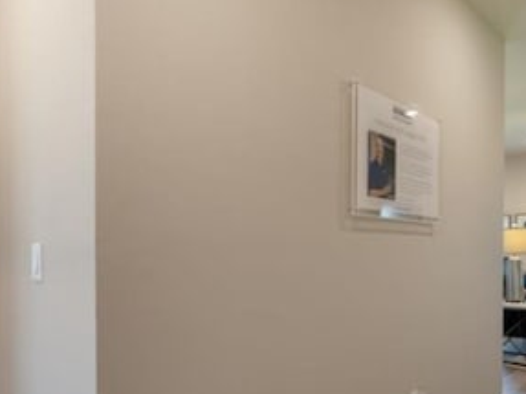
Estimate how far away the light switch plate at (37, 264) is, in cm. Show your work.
Opposite edges: (36, 242), (36, 281)
Real span ≈ 12.8 cm
Span in pixels = 281 − 242 = 39 px
Focal length ≈ 490 px
Depth = focal length × real span ÷ span in pixels = 490 × 12.8 ÷ 39 = 160.8 cm
